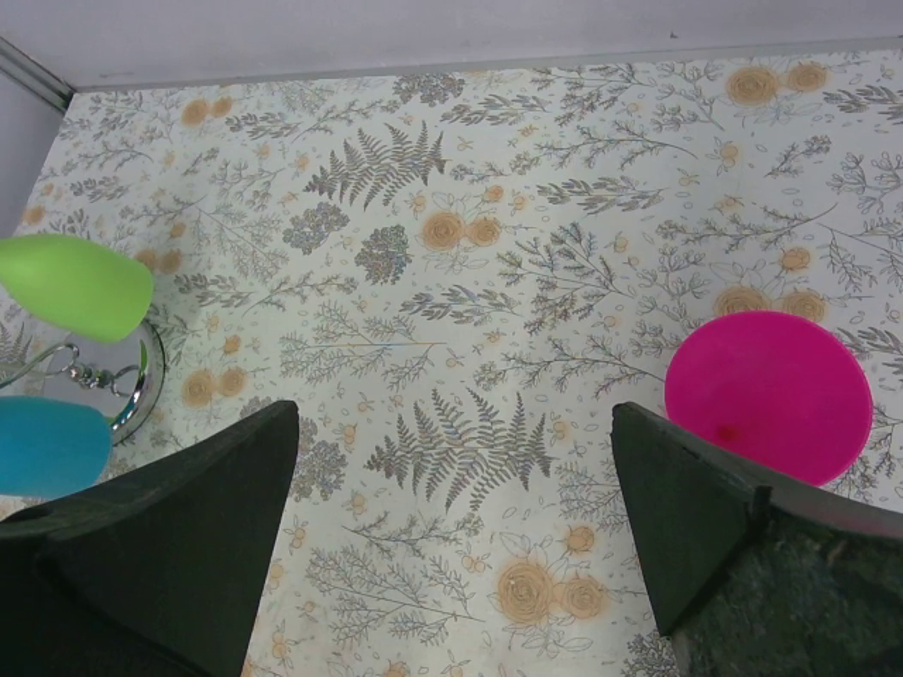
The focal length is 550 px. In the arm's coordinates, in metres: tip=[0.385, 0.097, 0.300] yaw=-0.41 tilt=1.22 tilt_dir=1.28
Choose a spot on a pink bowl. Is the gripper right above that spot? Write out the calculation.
Pink bowl: pixel (766, 387)
Where the gripper would land: (577, 489)
Offset right in the image ≈ 0.106 m
Offset up in the image ≈ 0.031 m
Image right, in the arm's axes = (cos(yaw), sin(yaw)) = (cos(-0.41), sin(-0.41)) = (0.917, -0.399)
Image up, in the arm's axes = (-sin(yaw), cos(yaw)) = (0.399, 0.917)
Move = offset right * image right + offset up * image up = 0.106 * (0.917, -0.399) + 0.031 * (0.399, 0.917) = (0.110, -0.014) m
Target = tip + move = (0.385, 0.097) + (0.110, -0.014) = (0.495, 0.083) m
Distance to move = sqrt(0.110^2 + (-0.014)^2) = 0.111 m
Lined up (within 0.02 m)? 0.111 >= 0.02, so no
